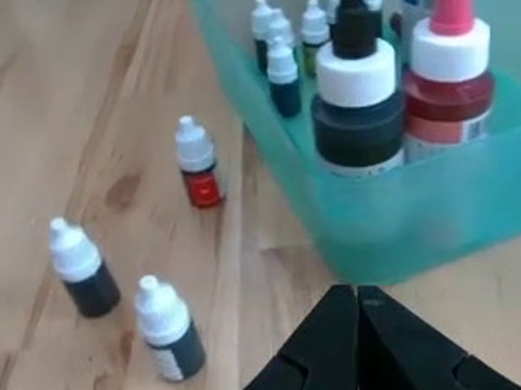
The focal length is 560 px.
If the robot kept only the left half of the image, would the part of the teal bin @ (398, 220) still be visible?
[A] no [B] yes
A
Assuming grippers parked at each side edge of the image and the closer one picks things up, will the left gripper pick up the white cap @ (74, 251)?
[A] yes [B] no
A
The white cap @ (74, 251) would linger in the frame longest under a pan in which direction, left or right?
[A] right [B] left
B
